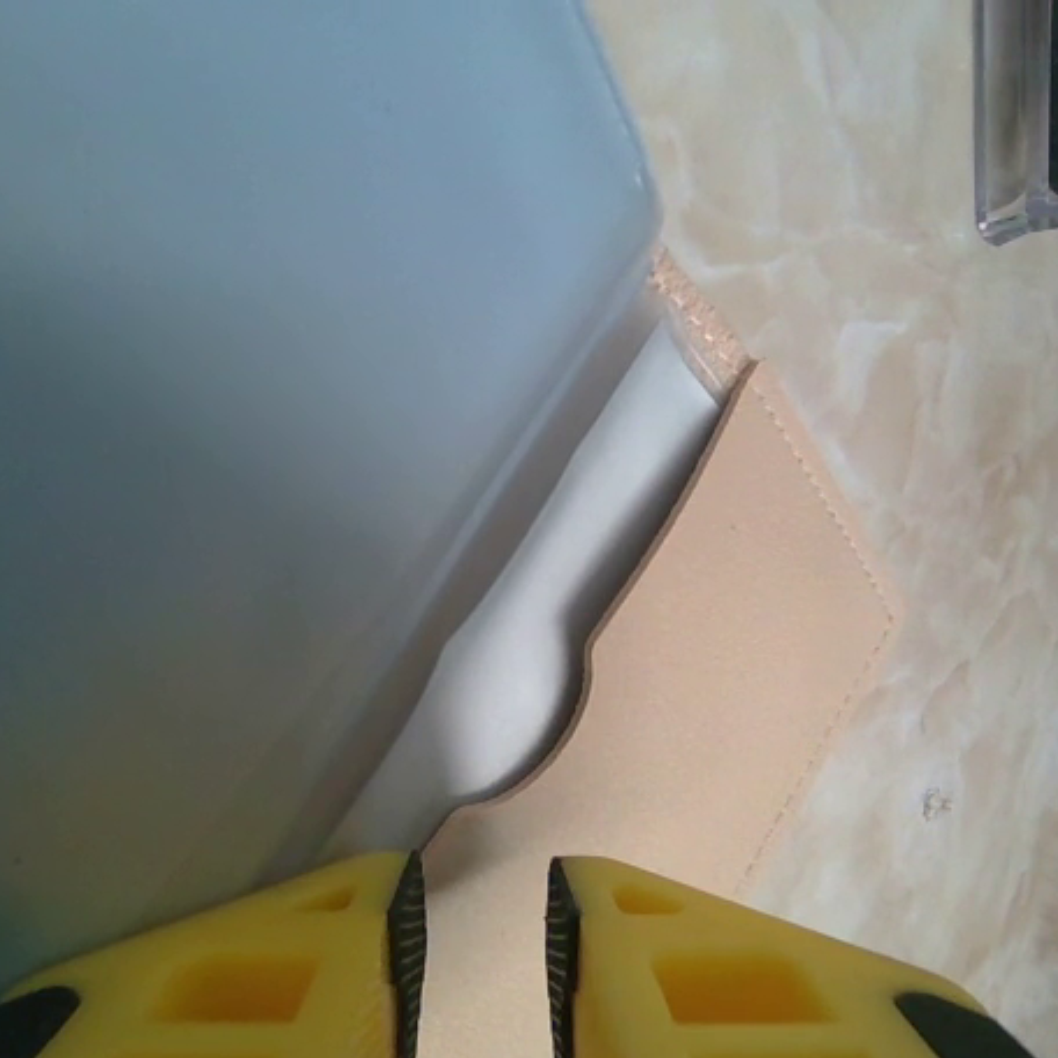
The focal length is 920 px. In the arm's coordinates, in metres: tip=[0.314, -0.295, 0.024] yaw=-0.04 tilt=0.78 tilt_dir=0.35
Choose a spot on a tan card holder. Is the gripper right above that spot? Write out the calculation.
Tan card holder: pixel (748, 627)
Where the gripper would land: (431, 865)
Gap right in the picture ~ 0.057 m
Gap up in the picture ~ 0.018 m
Picture right, in the arm's axes = (cos(yaw), sin(yaw)) = (cos(-0.04), sin(-0.04)) = (0.999, -0.040)
Picture up, in the arm's axes = (-sin(yaw), cos(yaw)) = (0.040, 0.999)
Move = gap right * picture right + gap up * picture up = 0.057 * (0.999, -0.040) + 0.018 * (0.040, 0.999) = (0.058, 0.016) m
New position = tip + move = (0.314, -0.295) + (0.058, 0.016) = (0.372, -0.279) m
Length of the move = sqrt(0.058**2 + 0.016**2) = 0.060 m
Lined up (within 0.02 m)? 0.060 >= 0.02, so no
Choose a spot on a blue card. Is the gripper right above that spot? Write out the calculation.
Blue card: pixel (168, 421)
Where the gripper would land: (431, 865)
Gap right in the picture ~ -0.027 m
Gap up in the picture ~ 0.049 m
Picture right, in the arm's axes = (cos(yaw), sin(yaw)) = (cos(-0.04), sin(-0.04)) = (0.999, -0.040)
Picture up, in the arm's axes = (-sin(yaw), cos(yaw)) = (0.040, 0.999)
Move = gap right * picture right + gap up * picture up = -0.027 * (0.999, -0.040) + 0.049 * (0.040, 0.999) = (-0.025, 0.050) m
New position = tip + move = (0.314, -0.295) + (-0.025, 0.050) = (0.289, -0.245) m
Length of the move = sqrt((-0.025)**2 + 0.050**2) = 0.056 m
Lined up (within 0.02 m)? 0.056 >= 0.02, so no
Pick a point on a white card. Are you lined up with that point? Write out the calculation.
White card: pixel (562, 581)
Where the gripper would land: (431, 865)
Gap right in the picture ~ 0.019 m
Gap up in the picture ~ 0.030 m
Picture right, in the arm's axes = (cos(yaw), sin(yaw)) = (cos(-0.04), sin(-0.04)) = (0.999, -0.040)
Picture up, in the arm's axes = (-sin(yaw), cos(yaw)) = (0.040, 0.999)
Move = gap right * picture right + gap up * picture up = 0.019 * (0.999, -0.040) + 0.030 * (0.040, 0.999) = (0.020, 0.029) m
New position = tip + move = (0.314, -0.295) + (0.020, 0.029) = (0.334, -0.266) m
Length of the move = sqrt(0.020**2 + 0.029**2) = 0.035 m
Lined up (within 0.02 m)? 0.035 >= 0.02, so no
